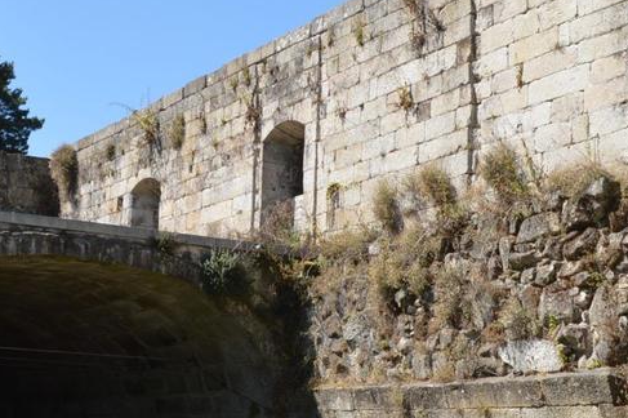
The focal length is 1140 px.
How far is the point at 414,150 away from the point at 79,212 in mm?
7886

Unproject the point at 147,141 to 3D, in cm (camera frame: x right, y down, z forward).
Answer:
(-242, -98, 1665)

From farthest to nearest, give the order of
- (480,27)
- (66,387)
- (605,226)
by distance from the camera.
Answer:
1. (66,387)
2. (480,27)
3. (605,226)

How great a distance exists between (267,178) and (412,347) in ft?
12.5

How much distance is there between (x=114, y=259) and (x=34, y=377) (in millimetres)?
6152

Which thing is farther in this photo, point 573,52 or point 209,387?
point 209,387

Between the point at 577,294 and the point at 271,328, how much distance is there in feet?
13.9

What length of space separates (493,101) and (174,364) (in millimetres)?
5415

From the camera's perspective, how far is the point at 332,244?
1250 centimetres

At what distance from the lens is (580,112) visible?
1001 centimetres

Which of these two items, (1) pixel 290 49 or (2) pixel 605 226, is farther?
(1) pixel 290 49

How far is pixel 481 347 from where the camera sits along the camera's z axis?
1006 cm

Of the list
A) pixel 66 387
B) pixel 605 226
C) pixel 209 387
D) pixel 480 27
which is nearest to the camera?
pixel 605 226

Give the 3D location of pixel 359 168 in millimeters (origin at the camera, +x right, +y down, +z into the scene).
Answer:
(500, -444, 12669)

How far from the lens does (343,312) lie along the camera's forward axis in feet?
39.5

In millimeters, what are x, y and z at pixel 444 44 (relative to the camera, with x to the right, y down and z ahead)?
(1322, -1661, 11664)

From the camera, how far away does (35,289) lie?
13286mm

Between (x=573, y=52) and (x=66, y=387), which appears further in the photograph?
(x=66, y=387)

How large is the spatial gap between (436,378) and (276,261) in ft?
9.36

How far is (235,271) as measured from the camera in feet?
40.4

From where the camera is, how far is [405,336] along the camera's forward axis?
438 inches

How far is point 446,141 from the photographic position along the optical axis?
11452 millimetres

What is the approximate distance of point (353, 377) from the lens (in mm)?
11717
